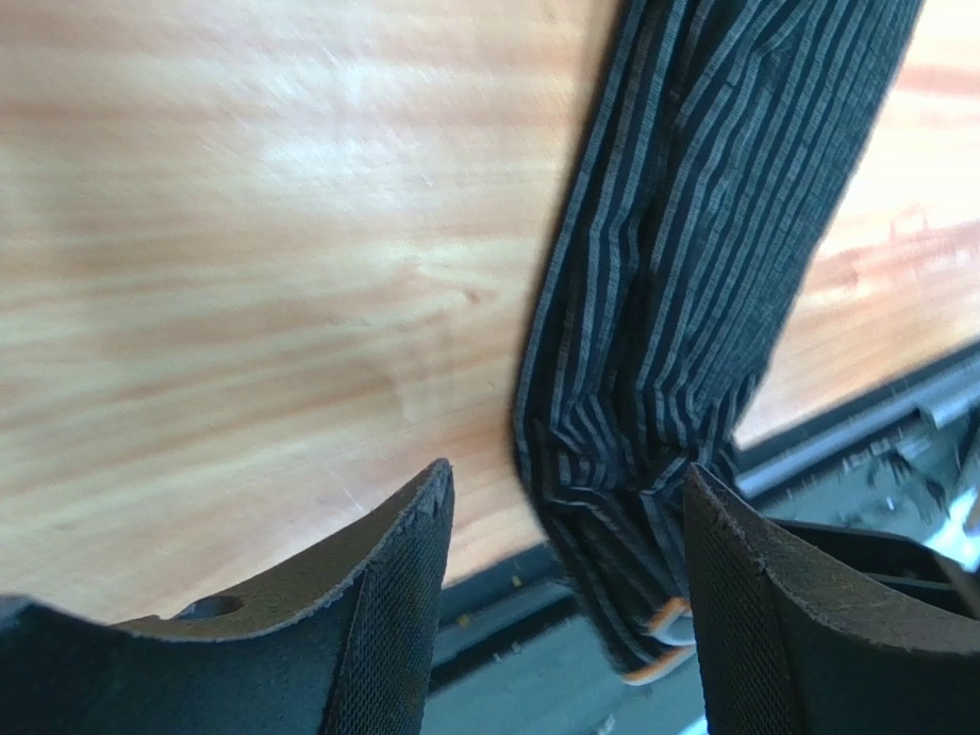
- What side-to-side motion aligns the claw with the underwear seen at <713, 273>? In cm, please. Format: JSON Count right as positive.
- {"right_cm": 3.9}
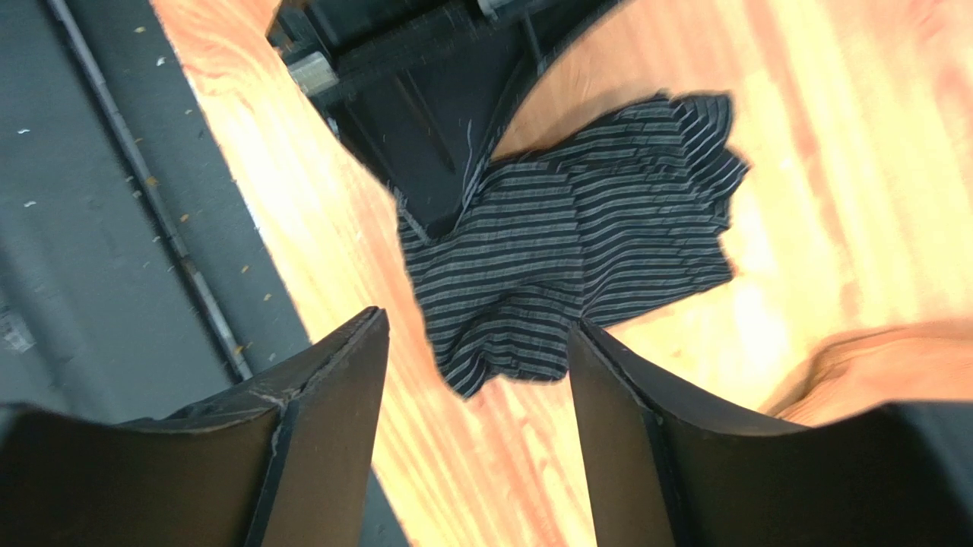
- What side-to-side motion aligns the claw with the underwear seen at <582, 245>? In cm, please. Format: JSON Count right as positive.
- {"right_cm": 4.8}
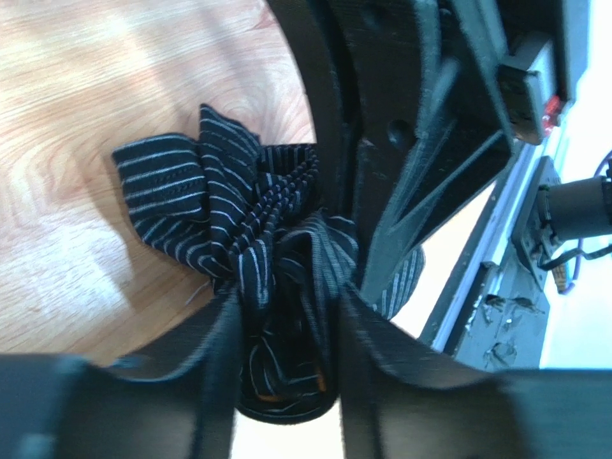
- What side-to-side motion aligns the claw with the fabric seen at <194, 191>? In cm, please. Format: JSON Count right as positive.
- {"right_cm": -3.3}
